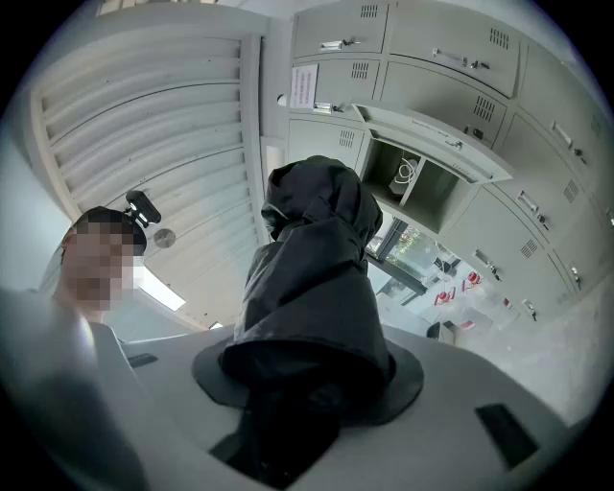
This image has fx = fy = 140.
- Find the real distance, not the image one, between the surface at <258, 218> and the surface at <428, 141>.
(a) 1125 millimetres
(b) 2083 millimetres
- (b) 2083 millimetres
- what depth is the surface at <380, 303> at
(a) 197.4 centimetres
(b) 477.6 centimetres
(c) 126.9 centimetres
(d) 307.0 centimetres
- (c) 126.9 centimetres
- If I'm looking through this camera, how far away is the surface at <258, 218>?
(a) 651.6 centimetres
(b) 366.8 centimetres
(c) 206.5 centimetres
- (c) 206.5 centimetres
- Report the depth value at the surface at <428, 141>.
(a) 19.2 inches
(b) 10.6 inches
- (b) 10.6 inches
